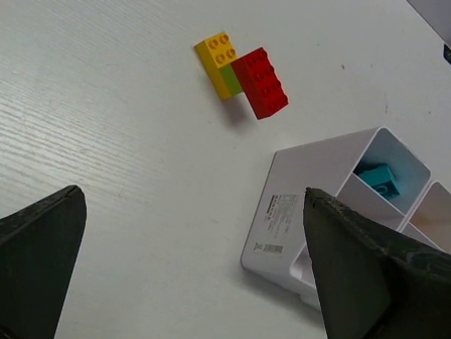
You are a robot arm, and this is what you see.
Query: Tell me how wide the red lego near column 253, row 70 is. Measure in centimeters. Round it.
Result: 3
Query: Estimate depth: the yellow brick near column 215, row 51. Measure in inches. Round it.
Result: 16
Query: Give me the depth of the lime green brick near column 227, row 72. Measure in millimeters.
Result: 400
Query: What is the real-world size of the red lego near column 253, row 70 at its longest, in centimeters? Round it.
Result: 6
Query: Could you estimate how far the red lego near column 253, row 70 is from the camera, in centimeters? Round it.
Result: 38
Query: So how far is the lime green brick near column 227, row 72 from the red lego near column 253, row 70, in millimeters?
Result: 32
